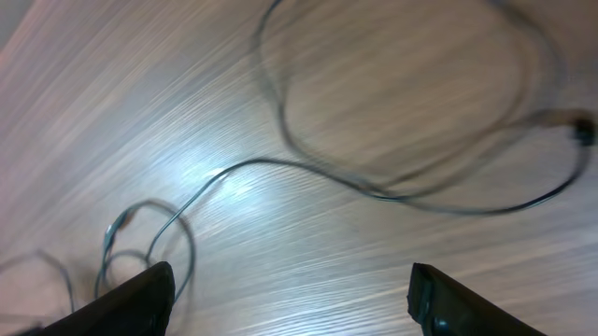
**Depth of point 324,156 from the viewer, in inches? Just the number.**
11.3

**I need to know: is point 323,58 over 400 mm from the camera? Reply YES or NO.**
NO

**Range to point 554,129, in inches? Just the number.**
8.7

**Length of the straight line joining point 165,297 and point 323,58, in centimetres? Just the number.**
23.8

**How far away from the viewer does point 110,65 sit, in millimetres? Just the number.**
367

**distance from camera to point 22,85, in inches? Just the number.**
17.2

